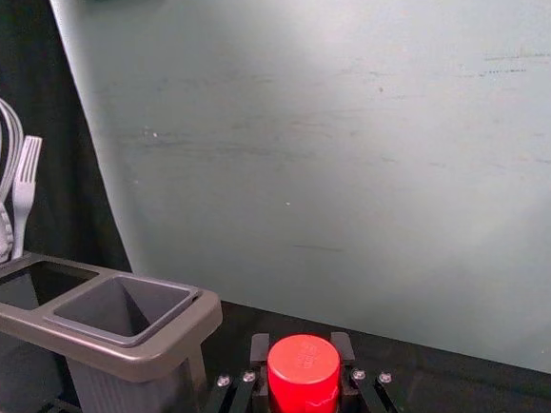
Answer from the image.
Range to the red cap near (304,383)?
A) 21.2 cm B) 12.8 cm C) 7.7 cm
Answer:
B
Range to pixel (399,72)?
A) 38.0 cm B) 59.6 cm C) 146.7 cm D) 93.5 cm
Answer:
B
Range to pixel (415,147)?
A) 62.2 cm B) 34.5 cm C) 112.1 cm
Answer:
A
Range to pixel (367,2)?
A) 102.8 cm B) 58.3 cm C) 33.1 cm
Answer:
B
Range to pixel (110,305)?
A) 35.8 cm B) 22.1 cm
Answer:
B
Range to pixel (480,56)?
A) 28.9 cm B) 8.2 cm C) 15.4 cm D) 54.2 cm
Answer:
D
